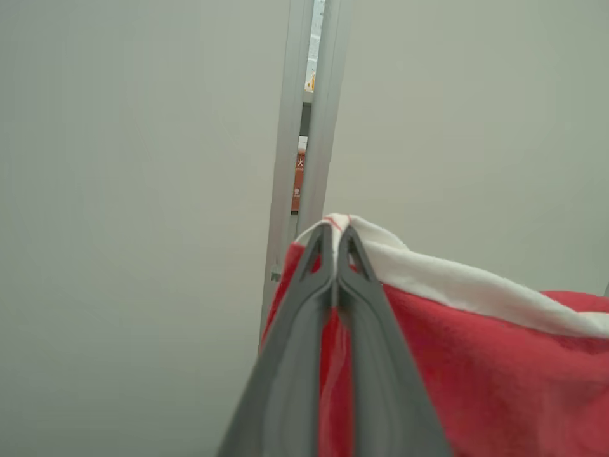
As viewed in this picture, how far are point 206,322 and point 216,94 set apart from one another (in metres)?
0.33

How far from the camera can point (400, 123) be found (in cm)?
46.9

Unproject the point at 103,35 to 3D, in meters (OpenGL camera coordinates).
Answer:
(-0.223, 0.214, -0.337)

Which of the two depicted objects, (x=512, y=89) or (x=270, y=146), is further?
(x=512, y=89)

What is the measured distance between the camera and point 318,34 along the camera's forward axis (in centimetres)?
40.4

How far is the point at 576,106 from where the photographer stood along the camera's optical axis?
56.7 centimetres

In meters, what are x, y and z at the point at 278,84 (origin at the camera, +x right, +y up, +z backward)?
(-0.035, 0.190, -0.404)

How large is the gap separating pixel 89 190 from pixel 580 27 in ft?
2.80

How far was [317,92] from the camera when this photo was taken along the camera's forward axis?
423 mm

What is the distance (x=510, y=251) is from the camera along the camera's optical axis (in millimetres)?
630

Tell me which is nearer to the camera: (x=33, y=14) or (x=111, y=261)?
(x=33, y=14)

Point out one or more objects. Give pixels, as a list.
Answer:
- garment (518, 355)

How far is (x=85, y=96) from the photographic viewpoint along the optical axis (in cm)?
35.1

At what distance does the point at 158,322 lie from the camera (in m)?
0.46

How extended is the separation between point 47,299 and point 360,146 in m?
0.47

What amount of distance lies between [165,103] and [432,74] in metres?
0.39

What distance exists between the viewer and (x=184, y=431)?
52.8 centimetres

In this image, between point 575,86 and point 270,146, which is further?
point 575,86
